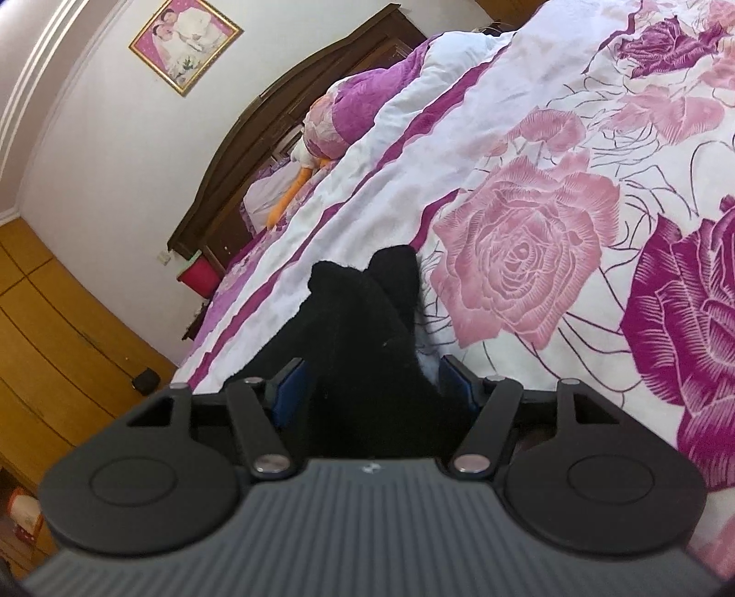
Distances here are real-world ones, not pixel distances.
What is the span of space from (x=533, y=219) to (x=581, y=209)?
26 mm

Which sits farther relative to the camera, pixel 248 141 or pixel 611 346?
pixel 248 141

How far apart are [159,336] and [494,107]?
9.496 feet

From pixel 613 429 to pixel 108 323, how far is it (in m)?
3.06

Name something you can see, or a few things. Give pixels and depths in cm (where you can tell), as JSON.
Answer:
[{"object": "dark headboard", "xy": [257, 152], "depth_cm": 189.3}, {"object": "black garment", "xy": [362, 312]}]

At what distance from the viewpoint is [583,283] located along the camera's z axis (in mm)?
110

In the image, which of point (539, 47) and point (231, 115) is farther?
point (231, 115)

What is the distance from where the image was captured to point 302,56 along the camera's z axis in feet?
5.62

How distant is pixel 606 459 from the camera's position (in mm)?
49

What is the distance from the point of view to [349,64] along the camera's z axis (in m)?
1.73

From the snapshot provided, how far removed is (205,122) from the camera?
1.81 m

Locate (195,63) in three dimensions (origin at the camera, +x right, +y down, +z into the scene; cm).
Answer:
(-112.1, -140.3, 162.4)

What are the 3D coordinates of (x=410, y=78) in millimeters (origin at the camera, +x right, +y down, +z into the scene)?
(98, -524, 756)

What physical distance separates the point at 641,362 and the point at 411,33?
2215mm

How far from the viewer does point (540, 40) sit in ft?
0.90

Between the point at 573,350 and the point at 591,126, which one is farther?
the point at 591,126

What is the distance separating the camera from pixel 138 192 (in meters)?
1.92

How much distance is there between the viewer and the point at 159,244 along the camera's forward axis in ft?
6.89
